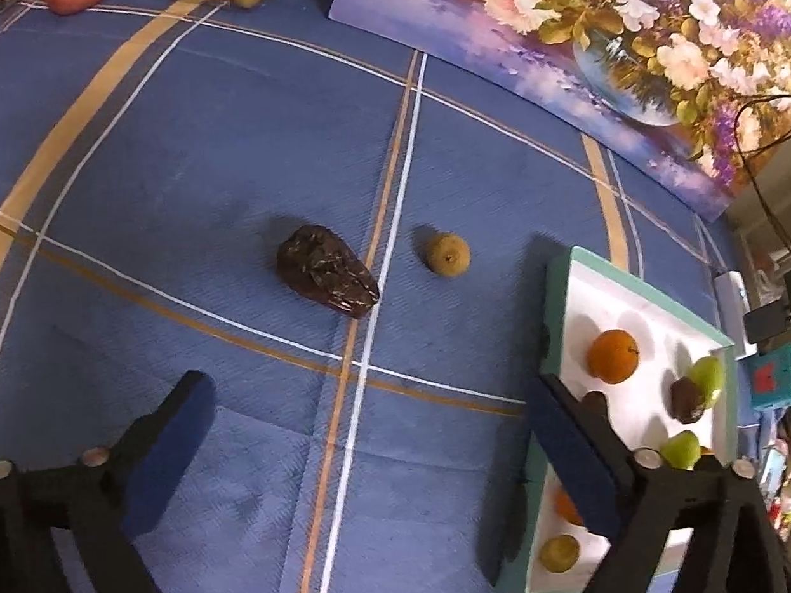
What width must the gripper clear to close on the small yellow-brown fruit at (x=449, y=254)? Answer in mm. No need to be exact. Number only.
26
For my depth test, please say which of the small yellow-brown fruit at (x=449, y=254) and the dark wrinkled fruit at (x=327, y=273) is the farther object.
small yellow-brown fruit
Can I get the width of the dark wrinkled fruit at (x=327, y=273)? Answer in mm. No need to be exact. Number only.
34
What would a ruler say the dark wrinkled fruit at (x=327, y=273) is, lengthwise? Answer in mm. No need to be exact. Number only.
54
